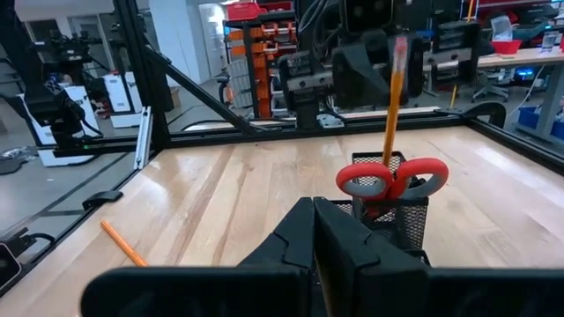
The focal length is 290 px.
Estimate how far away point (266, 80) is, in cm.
255.2
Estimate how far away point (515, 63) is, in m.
2.043
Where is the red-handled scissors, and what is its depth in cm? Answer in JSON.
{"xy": [390, 187], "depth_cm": 21.4}
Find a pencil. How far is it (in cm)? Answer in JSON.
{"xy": [128, 250], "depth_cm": 35.1}
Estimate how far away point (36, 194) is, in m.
2.440
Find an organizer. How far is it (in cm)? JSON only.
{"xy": [398, 224], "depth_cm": 24.8}
